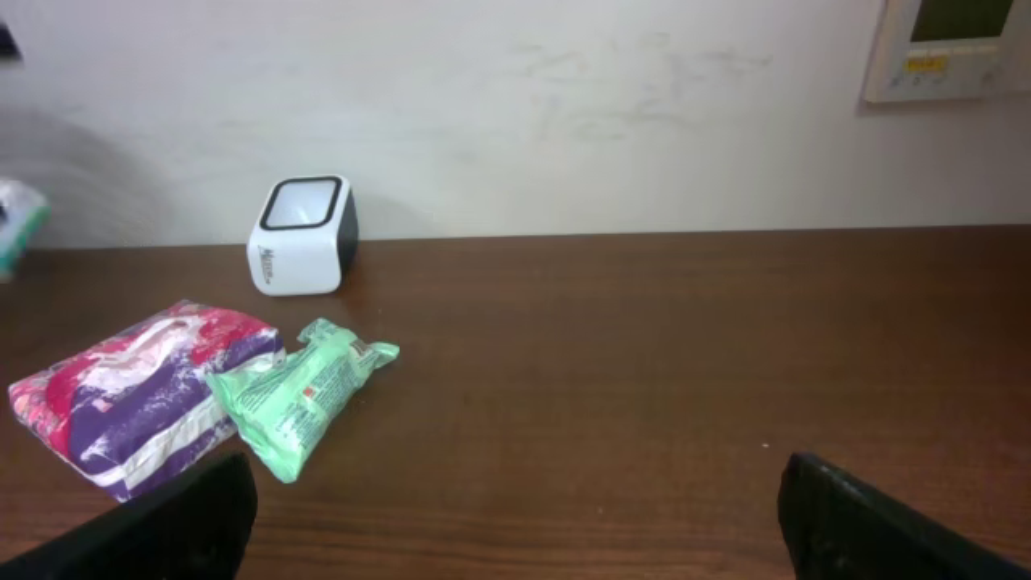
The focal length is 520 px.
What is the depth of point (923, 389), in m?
0.364
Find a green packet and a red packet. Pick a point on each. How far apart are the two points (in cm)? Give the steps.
Green packet: pixel (298, 395), depth ≈ 32.2 cm
Red packet: pixel (137, 387), depth ≈ 31.6 cm
Gap across the image ≈ 9.7 cm
Depth gap = 32.2 - 31.6 = 0.6 cm
Total distance = √(gap across the image² + depth gap²) = √(9.7² + 0.6²) = 9.7 cm
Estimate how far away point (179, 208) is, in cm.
65.3
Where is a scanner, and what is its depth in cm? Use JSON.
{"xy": [302, 236], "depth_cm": 50.9}
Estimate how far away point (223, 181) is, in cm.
63.0
